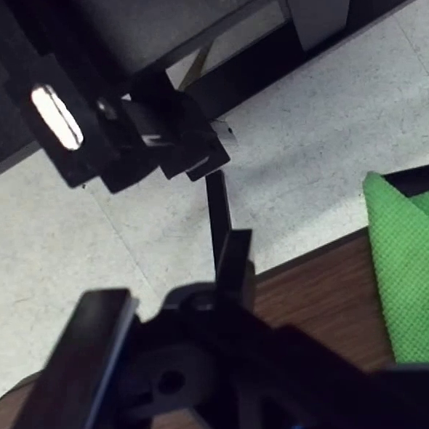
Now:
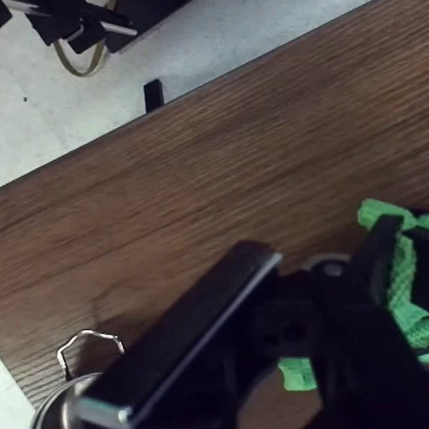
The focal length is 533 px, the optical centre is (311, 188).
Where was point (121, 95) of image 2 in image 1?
[181, 185]
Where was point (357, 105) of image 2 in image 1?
out of view
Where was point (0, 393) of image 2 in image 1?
out of view
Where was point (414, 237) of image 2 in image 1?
on the gripper
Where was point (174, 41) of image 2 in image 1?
[239, 132]
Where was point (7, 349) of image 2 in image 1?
out of view
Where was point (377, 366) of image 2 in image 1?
on the gripper
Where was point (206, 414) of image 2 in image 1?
on the gripper
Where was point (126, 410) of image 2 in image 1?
on the gripper
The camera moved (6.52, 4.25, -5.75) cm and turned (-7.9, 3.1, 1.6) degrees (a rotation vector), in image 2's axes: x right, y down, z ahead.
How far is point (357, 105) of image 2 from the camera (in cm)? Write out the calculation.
In image 1: out of view, so can't triangulate
Depth ≈ 29.0 cm
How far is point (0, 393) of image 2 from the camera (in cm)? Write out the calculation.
In image 1: out of view, so can't triangulate
Depth ≈ 108.4 cm
